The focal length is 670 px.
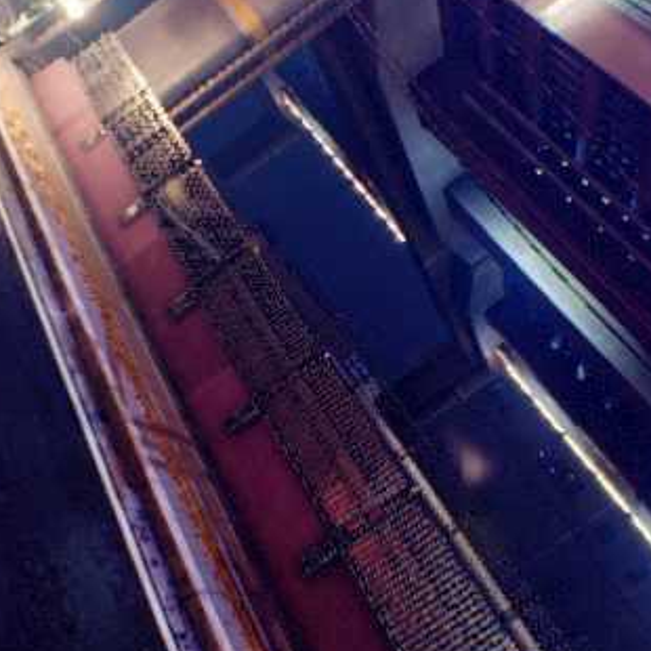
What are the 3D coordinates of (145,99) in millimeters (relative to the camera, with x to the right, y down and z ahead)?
(-3614, -4536, 13207)

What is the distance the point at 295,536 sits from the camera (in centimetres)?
908

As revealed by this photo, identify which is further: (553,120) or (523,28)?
(553,120)

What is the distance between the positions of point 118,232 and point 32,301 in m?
4.03

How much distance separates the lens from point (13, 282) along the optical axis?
27.1ft

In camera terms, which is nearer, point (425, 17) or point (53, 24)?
point (425, 17)

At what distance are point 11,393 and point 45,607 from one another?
90.8 inches

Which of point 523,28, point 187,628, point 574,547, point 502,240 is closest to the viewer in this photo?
point 187,628

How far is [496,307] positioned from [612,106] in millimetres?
19555

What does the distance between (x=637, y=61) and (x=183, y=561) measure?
38.1 feet

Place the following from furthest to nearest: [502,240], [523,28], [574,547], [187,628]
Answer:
[574,547], [502,240], [523,28], [187,628]

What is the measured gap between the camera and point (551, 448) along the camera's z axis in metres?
50.6

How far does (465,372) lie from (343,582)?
115 ft

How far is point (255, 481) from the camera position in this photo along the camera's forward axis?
954 centimetres

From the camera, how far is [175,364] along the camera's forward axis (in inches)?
421

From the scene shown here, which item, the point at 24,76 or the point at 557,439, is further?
the point at 557,439

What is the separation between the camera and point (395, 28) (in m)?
16.7

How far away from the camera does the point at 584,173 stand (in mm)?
15354

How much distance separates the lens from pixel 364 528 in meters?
8.63

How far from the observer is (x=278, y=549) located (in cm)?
909

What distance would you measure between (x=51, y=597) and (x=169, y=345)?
19.3 ft

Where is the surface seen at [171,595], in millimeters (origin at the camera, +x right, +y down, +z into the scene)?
(-1596, 2754, 6909)

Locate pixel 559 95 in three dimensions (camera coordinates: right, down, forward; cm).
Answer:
(519, -515, 1504)
